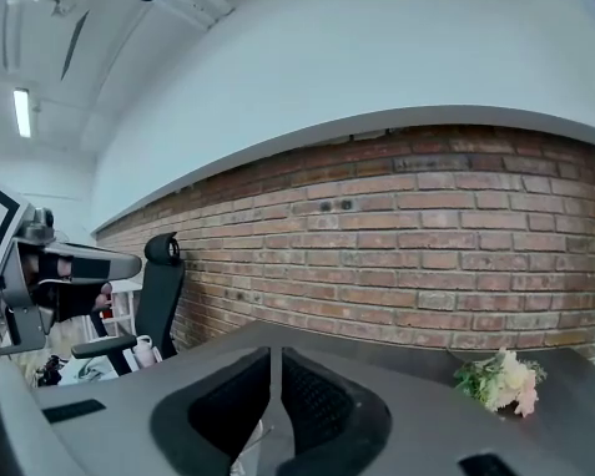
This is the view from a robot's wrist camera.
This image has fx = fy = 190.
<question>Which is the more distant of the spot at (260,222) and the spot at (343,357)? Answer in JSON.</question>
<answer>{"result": "spot at (260,222)"}</answer>
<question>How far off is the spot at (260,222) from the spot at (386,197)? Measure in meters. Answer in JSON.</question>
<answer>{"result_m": 0.473}</answer>
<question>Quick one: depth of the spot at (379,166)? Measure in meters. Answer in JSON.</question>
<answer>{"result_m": 0.571}</answer>
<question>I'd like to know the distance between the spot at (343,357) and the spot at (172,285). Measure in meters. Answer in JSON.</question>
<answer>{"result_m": 0.760}</answer>
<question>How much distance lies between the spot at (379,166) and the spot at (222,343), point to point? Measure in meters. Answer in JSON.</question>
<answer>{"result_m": 0.744}</answer>
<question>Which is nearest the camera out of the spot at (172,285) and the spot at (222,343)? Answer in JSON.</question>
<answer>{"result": "spot at (222,343)"}</answer>
